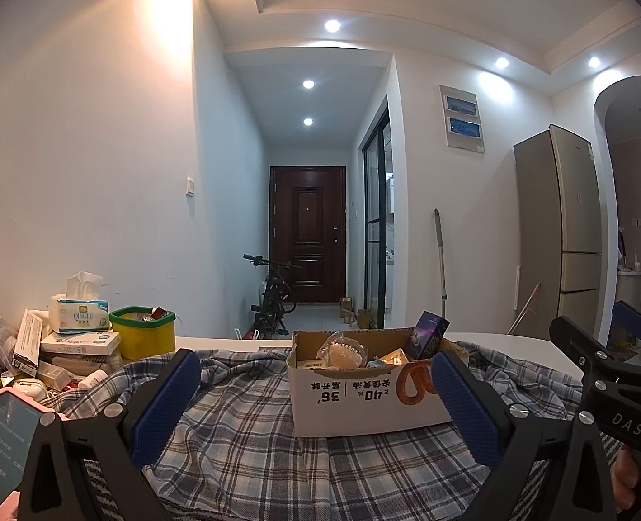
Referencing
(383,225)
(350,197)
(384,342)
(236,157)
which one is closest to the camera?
(384,342)

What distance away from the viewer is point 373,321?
117.65 inches

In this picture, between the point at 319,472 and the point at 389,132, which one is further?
the point at 389,132

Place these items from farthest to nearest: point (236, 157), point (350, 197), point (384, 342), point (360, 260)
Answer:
point (350, 197)
point (360, 260)
point (236, 157)
point (384, 342)

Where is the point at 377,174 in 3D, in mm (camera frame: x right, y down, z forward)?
(588, -894, 2751)

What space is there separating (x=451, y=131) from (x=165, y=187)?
70.47 inches

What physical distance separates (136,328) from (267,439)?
0.33 metres

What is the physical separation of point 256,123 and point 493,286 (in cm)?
303.5

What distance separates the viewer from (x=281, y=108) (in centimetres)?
277.7

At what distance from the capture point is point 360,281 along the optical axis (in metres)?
3.56

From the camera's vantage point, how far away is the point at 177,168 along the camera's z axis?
1191 millimetres

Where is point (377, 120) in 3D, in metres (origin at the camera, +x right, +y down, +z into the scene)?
(0.559, -1.373, 2.435)

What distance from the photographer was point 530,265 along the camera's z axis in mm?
1570

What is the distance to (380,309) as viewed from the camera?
2.76m

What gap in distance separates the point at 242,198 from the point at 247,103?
1.04 metres

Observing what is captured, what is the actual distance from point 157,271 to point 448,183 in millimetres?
1748

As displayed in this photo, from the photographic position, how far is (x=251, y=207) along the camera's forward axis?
3001 mm

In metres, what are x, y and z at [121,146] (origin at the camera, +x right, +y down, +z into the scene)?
(-0.684, -0.402, 0.723)

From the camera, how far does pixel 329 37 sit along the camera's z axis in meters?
1.55

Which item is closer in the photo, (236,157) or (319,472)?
(319,472)

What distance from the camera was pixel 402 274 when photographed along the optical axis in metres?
1.78

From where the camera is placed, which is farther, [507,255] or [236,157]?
[236,157]

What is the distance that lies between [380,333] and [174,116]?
51.66 inches
